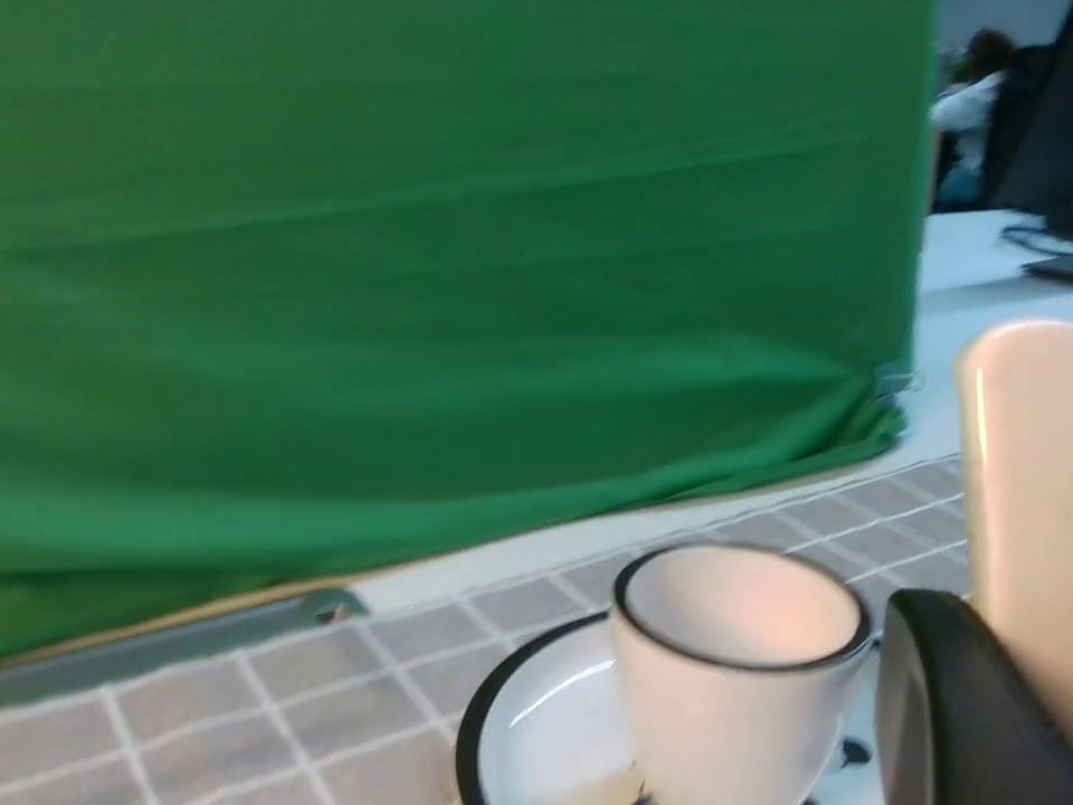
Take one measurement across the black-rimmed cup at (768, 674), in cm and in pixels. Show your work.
Physical span ≈ 6.8 cm
Endpoints: (617, 674), (856, 674)
Span in the image = 856 - 617 = 239 px
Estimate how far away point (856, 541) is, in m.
0.522
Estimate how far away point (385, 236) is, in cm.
43.8
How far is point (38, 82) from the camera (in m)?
0.355
